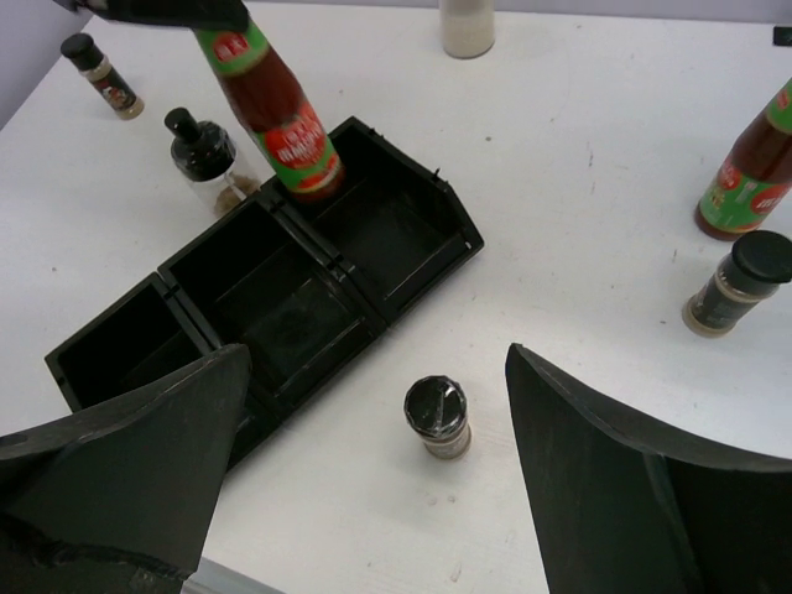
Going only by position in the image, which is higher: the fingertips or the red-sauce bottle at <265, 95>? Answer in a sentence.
In the image, the red-sauce bottle at <265, 95> appears higher than the fingertips.
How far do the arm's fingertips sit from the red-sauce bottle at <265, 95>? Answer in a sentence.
Measured from the fingertips, the red-sauce bottle at <265, 95> is 0.26 m away.
